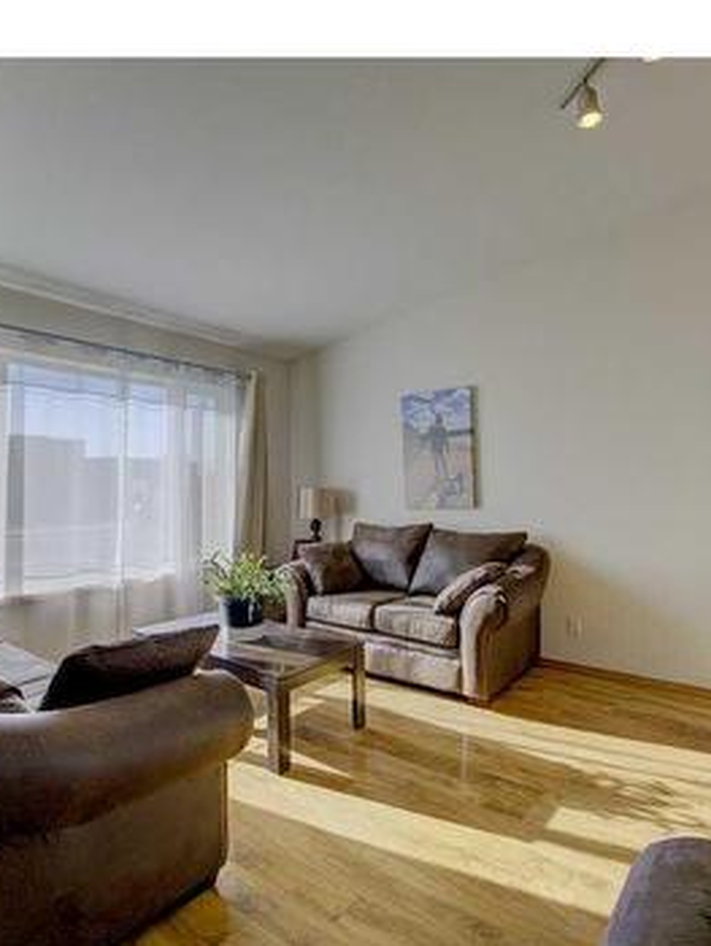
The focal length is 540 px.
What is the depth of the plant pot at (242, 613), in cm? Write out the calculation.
Edges: (221, 608), (264, 608)
True span ≈ 22.1 cm
Span in pixels = 264 - 221 = 43 px
Depth = focal length × true span / span in pixels = 540 × 22.1 / 43 = 277.5 cm
